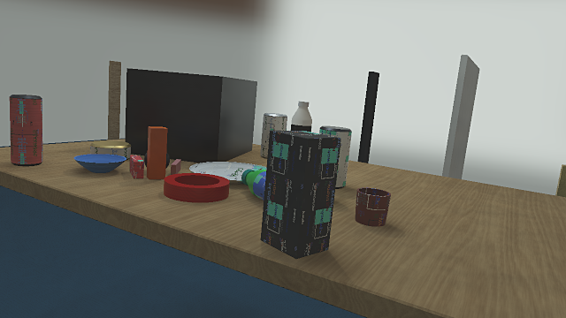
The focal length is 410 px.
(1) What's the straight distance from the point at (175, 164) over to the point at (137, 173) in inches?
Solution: 3
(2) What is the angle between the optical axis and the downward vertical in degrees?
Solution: 80
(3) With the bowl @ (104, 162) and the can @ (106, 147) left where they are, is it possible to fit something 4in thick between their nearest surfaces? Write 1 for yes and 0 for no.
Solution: 0
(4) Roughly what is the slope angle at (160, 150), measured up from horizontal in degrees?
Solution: 90
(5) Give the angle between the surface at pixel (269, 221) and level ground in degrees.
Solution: 90
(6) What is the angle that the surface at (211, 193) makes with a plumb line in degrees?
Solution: 0
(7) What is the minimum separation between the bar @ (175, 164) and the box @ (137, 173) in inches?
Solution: 2
